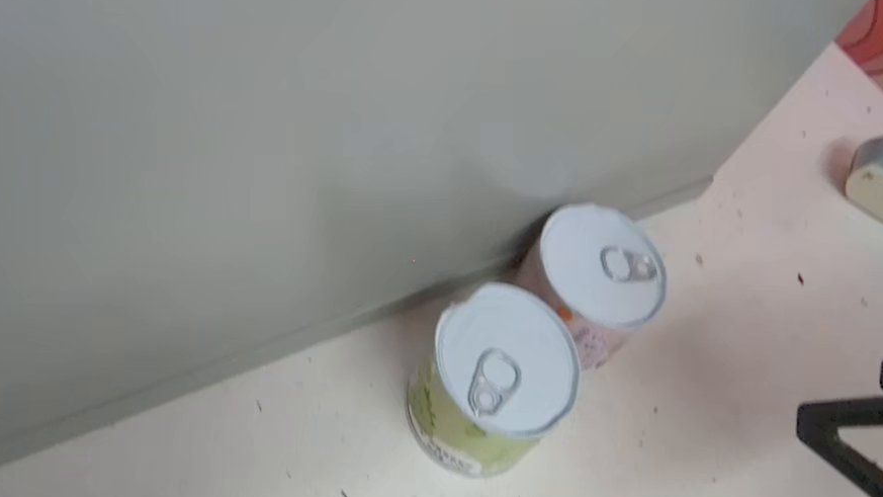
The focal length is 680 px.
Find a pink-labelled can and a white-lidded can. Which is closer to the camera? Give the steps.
Pink-labelled can: at (596, 271), depth ≈ 37.3 cm
White-lidded can: at (495, 389), depth ≈ 32.3 cm
Comparison: 32.3 < 37.3
Answer: white-lidded can
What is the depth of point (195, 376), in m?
0.343
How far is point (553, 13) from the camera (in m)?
0.246
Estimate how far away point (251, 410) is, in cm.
35.4
